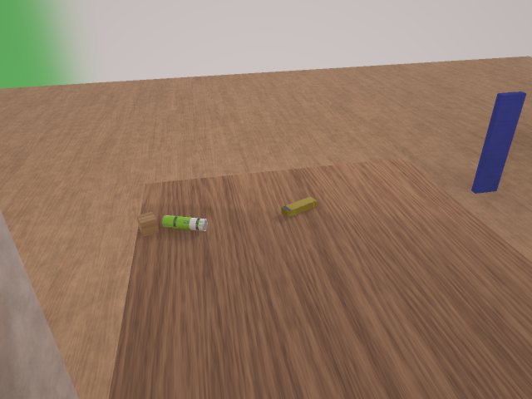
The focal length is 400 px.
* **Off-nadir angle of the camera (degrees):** 60 degrees
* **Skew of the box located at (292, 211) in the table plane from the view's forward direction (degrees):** 58 degrees
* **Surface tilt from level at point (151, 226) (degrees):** 90 degrees
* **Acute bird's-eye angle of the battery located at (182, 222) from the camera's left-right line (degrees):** 12 degrees
